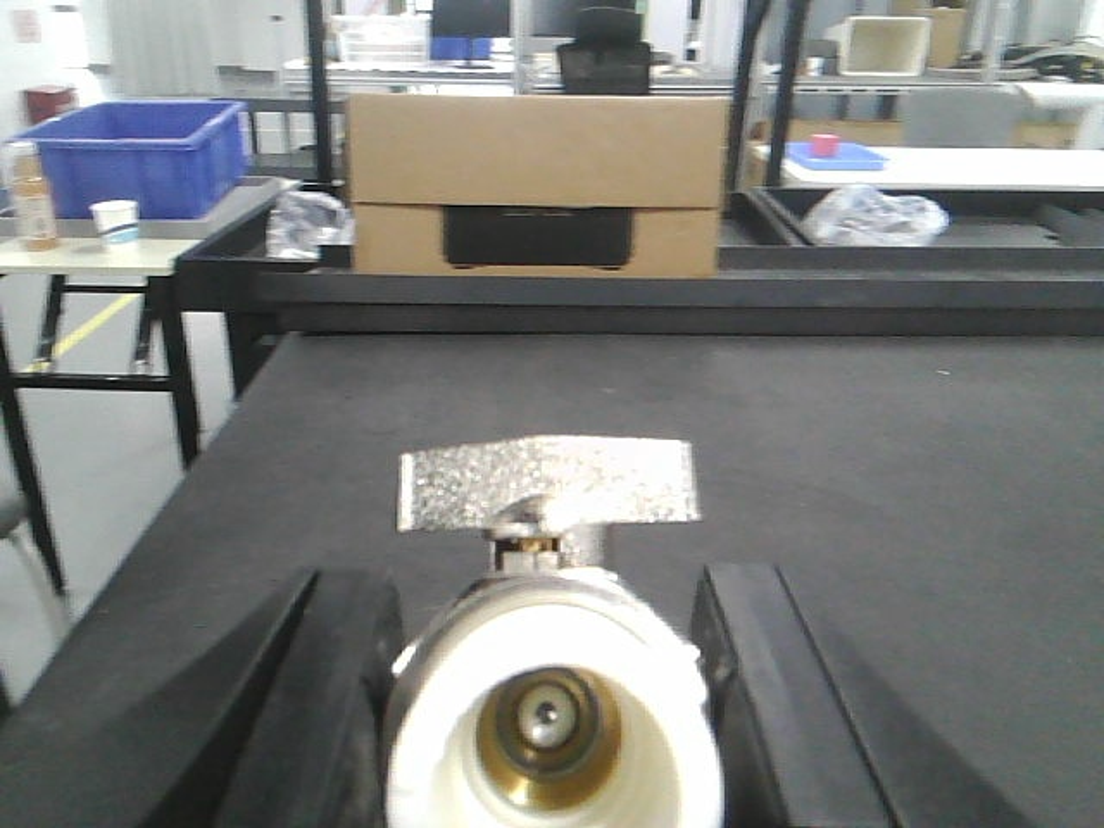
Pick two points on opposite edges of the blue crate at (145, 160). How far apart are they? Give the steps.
Actual span: about 40.3 cm
Edge pixels: (42, 160), (249, 160)
Span in pixels = 249 - 42 = 207 px
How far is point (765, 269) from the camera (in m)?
1.223
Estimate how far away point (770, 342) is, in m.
1.043
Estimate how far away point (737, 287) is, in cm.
103.8
